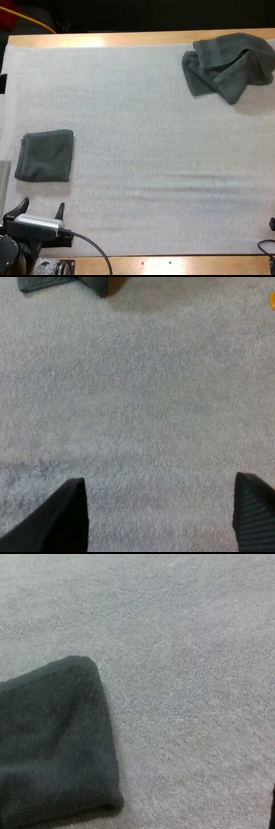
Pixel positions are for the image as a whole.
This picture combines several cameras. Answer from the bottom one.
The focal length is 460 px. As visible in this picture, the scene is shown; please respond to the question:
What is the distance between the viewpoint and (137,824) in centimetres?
34.1

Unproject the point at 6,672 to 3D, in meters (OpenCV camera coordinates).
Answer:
(-0.132, -0.019, 0.461)

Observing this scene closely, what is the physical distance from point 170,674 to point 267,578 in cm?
17.2

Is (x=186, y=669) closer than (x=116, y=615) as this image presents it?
Yes

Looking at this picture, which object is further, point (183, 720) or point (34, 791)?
point (183, 720)

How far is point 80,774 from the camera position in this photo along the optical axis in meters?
0.341

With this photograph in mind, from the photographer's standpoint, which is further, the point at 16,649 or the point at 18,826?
the point at 16,649

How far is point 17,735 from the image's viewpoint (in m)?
0.383

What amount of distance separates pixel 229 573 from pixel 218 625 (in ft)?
0.287

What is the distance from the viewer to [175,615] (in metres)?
0.490

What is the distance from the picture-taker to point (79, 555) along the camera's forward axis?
585 mm

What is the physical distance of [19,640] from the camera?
491 millimetres

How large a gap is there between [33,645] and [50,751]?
6.22 inches

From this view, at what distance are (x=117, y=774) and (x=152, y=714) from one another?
76mm

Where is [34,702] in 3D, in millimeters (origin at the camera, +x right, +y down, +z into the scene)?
(-90, 10, 398)

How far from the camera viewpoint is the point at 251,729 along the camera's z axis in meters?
0.386

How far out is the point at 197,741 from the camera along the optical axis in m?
0.384
